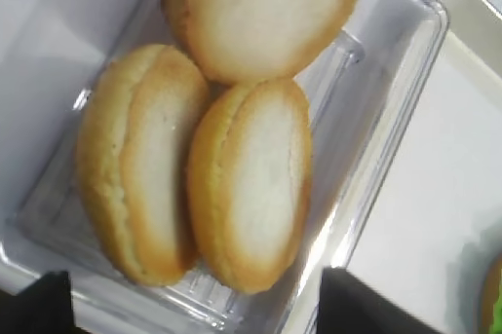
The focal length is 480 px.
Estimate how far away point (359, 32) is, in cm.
28.3
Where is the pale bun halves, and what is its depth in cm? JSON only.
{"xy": [200, 175], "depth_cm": 17.8}
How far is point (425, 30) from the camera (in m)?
0.261
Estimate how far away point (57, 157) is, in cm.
22.0
